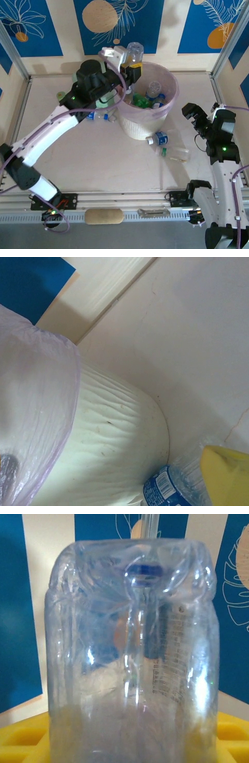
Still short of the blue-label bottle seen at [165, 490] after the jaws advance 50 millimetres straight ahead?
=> Yep
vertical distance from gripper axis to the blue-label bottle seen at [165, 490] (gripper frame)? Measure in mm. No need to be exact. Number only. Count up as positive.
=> -158
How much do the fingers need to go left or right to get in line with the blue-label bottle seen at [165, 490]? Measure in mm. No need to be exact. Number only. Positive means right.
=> +82
